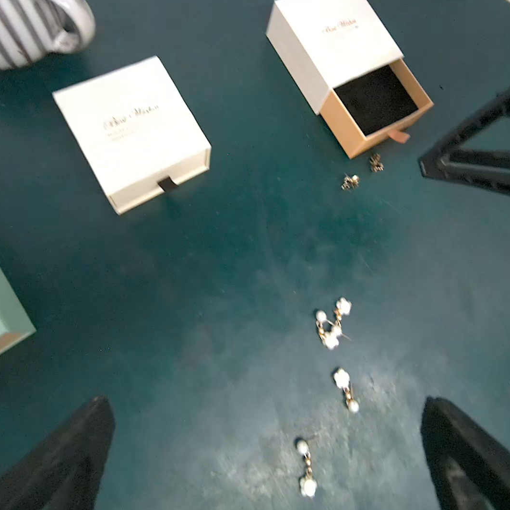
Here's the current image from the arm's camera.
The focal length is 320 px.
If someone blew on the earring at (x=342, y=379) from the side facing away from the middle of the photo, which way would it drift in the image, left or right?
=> Left
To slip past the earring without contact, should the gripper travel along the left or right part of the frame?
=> Left
